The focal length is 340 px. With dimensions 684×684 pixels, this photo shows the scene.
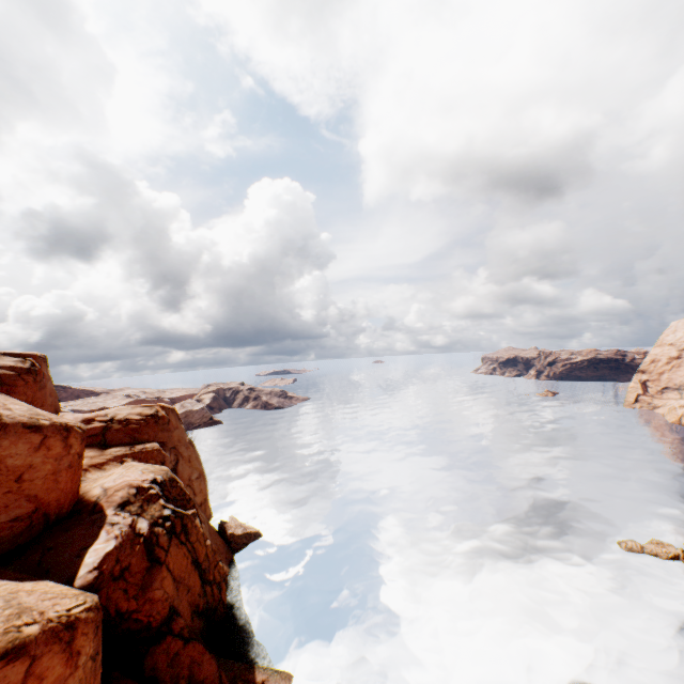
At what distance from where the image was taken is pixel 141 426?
4700 cm

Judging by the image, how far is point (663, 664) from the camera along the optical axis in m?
27.1

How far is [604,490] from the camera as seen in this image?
5622 cm

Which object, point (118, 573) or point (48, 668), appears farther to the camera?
point (118, 573)

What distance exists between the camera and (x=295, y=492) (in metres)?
63.4

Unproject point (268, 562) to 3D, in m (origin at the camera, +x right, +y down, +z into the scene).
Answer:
(-9.26, 27.91, 43.25)

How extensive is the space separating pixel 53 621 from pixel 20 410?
17166 mm

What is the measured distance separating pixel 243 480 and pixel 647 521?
66667 mm

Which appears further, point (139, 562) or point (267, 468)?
point (267, 468)

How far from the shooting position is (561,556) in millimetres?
40688

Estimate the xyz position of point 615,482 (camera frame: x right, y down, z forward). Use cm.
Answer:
(4678, 2408, 5859)

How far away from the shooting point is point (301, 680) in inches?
1096

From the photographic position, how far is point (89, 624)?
61.6 feet

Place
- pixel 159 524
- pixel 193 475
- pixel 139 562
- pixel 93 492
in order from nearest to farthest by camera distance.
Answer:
pixel 139 562 < pixel 159 524 < pixel 93 492 < pixel 193 475

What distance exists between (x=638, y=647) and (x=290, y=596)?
31719mm

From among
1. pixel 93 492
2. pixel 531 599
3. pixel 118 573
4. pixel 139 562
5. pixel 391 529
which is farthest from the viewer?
pixel 391 529

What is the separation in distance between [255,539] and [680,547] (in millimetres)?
53195

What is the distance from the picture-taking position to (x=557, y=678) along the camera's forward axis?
2662 cm

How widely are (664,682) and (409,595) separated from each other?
20009mm

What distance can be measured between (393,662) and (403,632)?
3.12 metres

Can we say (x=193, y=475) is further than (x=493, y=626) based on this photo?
Yes

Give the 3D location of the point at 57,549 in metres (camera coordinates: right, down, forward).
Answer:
(-20.57, 15.01, 24.70)

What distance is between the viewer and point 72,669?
17.5 metres
